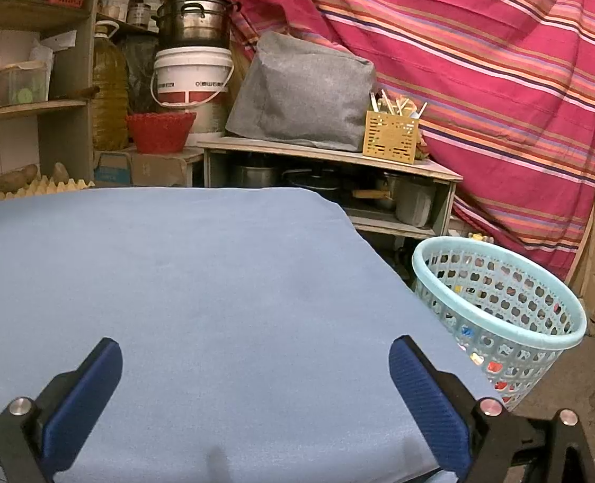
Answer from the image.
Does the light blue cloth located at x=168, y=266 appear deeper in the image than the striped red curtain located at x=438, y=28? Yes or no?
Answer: no
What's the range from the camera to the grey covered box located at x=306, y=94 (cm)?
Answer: 91.4 centimeters
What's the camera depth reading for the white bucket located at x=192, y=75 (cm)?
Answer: 99.6 centimeters
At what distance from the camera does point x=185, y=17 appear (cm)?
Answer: 90.4 centimeters
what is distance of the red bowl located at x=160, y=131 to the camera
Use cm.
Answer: 87.4 centimeters
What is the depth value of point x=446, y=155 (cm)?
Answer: 114.2 centimeters
